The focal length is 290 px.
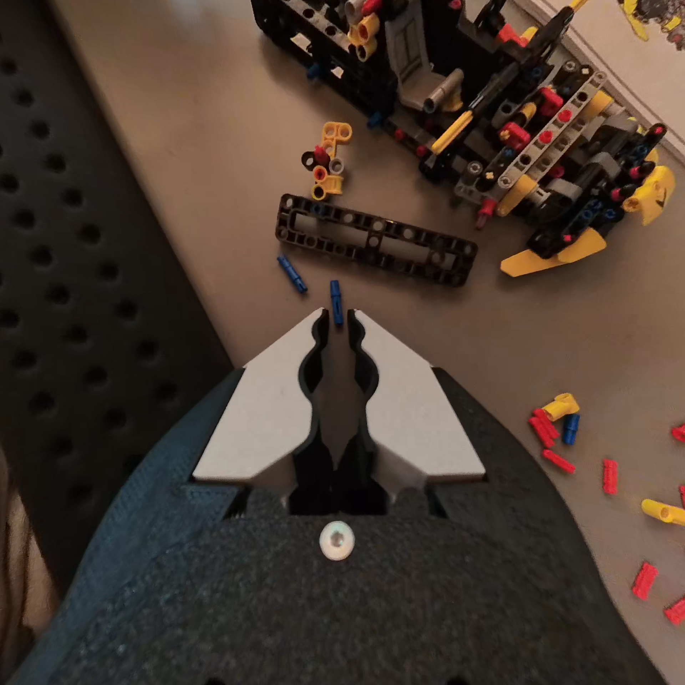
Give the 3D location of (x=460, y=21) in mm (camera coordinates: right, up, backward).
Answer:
(57, 156, -140)

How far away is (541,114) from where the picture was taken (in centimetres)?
15.3

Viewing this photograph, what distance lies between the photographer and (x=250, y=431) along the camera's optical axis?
74 millimetres

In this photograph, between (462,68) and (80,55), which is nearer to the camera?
(462,68)

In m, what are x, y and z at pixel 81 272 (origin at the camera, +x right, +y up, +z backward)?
(-0.123, 0.033, -0.135)

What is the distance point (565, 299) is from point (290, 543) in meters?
0.180

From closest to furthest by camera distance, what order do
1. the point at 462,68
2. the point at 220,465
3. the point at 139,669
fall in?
the point at 139,669
the point at 220,465
the point at 462,68

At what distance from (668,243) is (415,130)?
15.7 centimetres

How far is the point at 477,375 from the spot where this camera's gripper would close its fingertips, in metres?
0.079

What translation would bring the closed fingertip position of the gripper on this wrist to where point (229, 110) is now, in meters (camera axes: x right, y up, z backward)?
(-0.067, 0.124, -0.020)

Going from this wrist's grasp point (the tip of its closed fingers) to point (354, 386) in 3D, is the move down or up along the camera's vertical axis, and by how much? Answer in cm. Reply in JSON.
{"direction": "down", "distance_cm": 3.8}

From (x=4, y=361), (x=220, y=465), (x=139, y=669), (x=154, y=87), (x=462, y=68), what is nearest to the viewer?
(x=139, y=669)

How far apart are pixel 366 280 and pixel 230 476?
0.120 m

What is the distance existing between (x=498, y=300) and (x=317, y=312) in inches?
3.99

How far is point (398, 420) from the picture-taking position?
7.7 cm

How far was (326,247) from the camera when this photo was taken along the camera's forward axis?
0.504ft

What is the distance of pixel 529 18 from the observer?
18.4cm

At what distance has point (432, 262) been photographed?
5.72 inches

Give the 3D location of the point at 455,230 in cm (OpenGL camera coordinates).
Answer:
(6.4, 6.4, -16.3)

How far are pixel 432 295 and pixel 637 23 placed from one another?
221 mm

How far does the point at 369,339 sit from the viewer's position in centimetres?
10.9

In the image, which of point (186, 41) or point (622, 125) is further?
point (186, 41)

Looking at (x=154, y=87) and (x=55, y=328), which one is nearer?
(x=55, y=328)

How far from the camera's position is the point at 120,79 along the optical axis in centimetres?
17.4

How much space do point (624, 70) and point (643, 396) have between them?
0.196 meters

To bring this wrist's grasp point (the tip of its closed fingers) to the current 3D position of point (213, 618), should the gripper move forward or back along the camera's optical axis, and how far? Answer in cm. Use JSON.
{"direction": "back", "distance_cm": 11.1}

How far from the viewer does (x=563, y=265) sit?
16.0 cm
